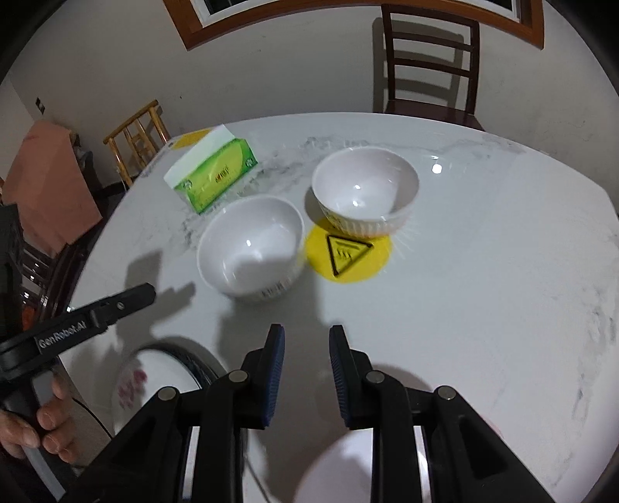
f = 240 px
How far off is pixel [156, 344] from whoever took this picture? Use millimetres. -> 222 millimetres
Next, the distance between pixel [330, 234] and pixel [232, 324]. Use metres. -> 0.153 metres
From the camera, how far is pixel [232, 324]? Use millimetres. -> 251 millimetres
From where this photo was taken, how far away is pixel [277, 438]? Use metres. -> 0.185 metres
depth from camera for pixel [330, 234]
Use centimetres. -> 27.7 centimetres
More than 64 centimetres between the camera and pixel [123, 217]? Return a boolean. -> false
